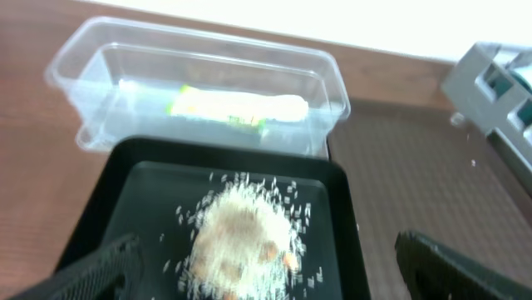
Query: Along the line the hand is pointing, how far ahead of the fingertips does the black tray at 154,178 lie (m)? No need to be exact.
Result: About 0.20 m.
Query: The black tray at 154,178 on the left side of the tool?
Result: Yes.
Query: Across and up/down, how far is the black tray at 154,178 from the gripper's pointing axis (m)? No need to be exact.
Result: Left by 0.14 m, down by 0.10 m.
